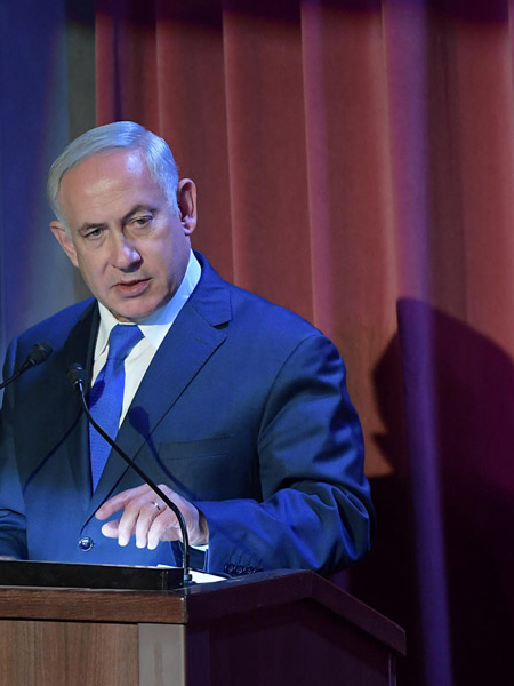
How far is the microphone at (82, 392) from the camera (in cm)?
796.3
